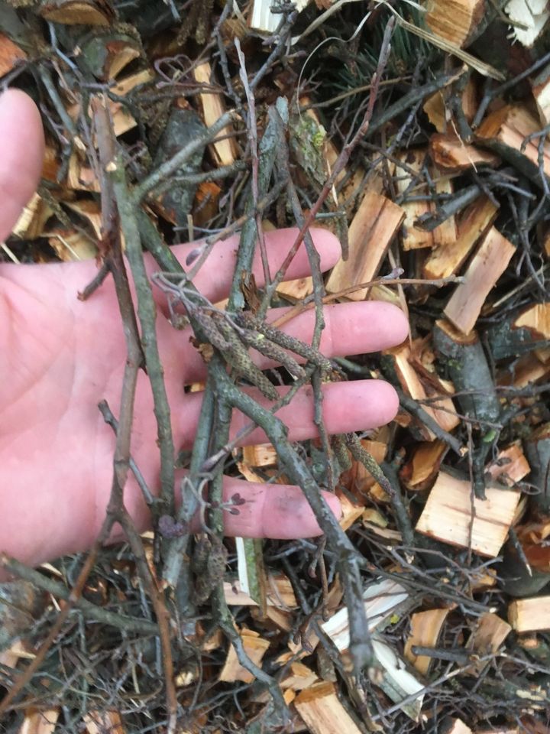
### How wide is the brown debris at (479, 280) from the gripper's point of view, in cm?
about 1.3 cm

### Looking at the wood chip at (366, 245), how wide is it, in cm?
about 1.6 cm

### Determine the length of the brown debris at (479, 280). Report lengths in cm.
about 4.1 cm

### Looking at this picture, how long is the wood chip at (366, 245), in cm?
about 4.1 cm

